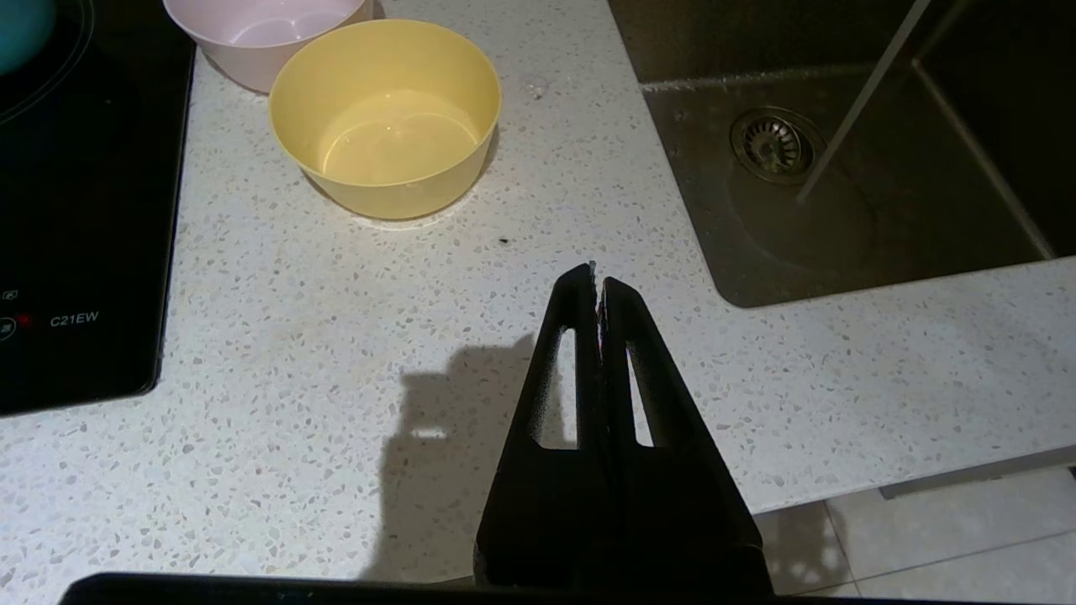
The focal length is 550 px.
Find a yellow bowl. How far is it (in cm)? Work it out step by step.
Position in the image: (387, 118)
Edges: (319, 37), (469, 188)
Size in the image = √((469 - 319)² + (188 - 37)²) = 213 px
Actual size ≈ 12.1 cm
Distance = focal length × actual size / size in the image = 550 × 12.1 / 213 = 31.2 cm
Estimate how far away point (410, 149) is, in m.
0.330
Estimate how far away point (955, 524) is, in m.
0.969
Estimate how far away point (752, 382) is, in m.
0.279
